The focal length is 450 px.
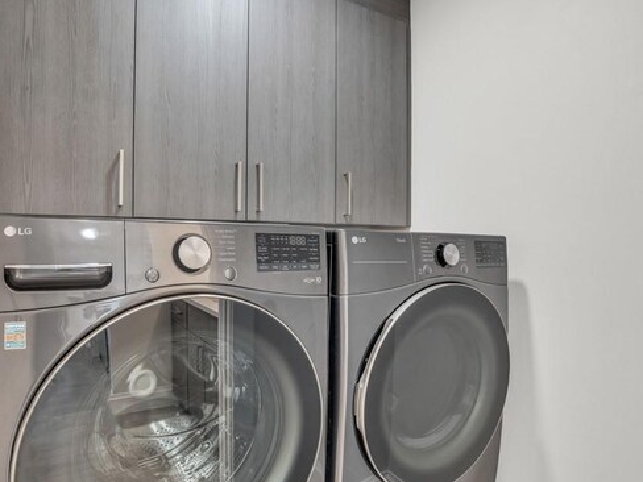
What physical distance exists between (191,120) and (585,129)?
3.67ft

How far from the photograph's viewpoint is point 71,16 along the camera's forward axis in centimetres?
116

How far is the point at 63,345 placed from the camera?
788 millimetres

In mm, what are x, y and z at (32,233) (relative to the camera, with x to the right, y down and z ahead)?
(-498, -13, 766)

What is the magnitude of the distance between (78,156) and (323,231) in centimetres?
68

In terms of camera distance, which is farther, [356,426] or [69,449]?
[356,426]

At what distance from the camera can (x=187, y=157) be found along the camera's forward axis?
1332 mm

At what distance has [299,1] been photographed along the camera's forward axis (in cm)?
155

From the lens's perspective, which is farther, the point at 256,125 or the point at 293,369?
the point at 256,125

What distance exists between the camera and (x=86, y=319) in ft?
2.64

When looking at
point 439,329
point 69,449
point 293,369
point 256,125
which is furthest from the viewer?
point 256,125

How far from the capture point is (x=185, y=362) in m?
0.92

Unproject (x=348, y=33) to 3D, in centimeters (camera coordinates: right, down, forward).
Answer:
(10, -77, 167)

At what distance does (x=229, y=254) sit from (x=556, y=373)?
101cm

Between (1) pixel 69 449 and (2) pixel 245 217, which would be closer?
(1) pixel 69 449

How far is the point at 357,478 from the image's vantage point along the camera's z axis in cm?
110

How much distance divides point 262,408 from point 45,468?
0.41m

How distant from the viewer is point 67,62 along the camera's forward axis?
3.78 ft

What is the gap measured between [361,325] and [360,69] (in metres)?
1.04

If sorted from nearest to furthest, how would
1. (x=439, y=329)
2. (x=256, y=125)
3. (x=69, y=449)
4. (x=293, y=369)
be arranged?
(x=69, y=449) < (x=293, y=369) < (x=439, y=329) < (x=256, y=125)

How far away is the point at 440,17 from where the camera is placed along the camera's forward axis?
1.71 meters

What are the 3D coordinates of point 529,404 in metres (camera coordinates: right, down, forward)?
(0.63, 0.49, 1.41)

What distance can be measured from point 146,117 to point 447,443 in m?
1.22
